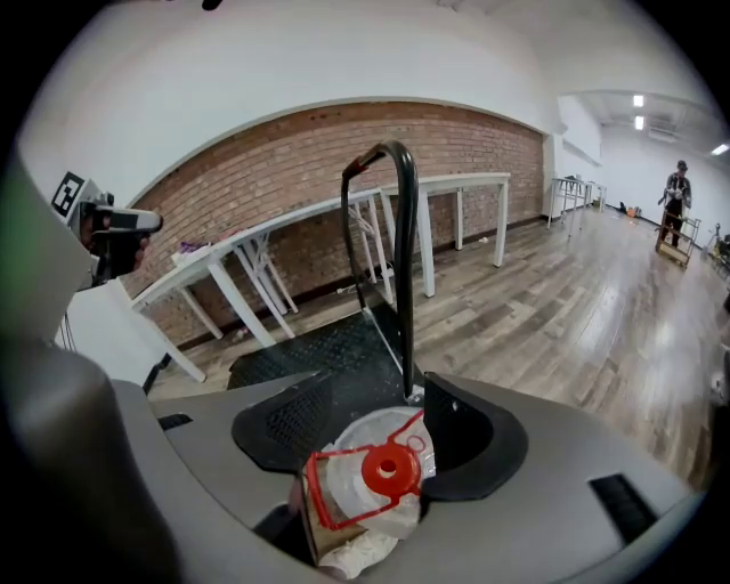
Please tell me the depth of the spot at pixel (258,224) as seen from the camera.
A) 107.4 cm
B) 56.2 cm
A)
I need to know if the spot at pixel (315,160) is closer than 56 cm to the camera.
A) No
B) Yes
A)
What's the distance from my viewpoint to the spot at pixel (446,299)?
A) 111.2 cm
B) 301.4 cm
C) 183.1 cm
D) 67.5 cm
A)
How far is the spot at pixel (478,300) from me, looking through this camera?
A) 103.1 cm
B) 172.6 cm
A)
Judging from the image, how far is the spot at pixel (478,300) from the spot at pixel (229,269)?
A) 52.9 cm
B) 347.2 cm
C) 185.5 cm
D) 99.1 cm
C)
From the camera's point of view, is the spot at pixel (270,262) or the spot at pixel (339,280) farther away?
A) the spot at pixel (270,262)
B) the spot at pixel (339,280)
B)
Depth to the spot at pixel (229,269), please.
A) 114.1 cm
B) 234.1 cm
A)
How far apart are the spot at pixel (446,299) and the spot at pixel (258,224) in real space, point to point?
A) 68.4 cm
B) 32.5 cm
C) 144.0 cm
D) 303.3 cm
C)
